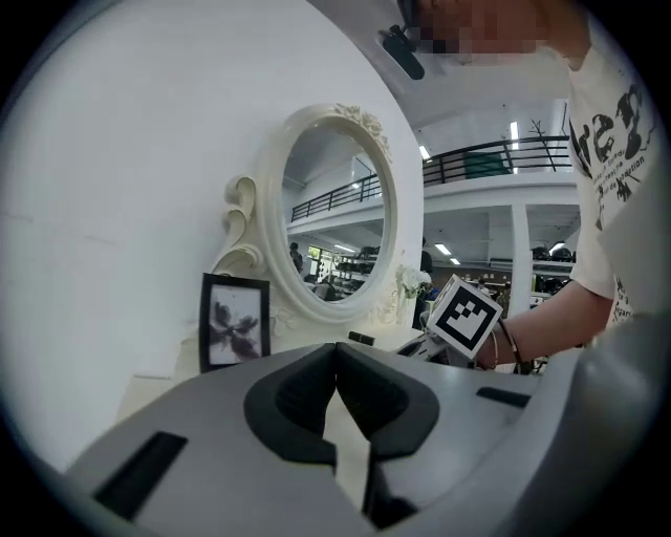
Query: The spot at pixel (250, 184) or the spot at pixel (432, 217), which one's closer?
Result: The spot at pixel (250, 184) is the nearer one.
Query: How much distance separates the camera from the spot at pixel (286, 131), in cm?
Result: Close to 27.6 centimeters.
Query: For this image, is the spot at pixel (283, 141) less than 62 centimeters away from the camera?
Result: yes
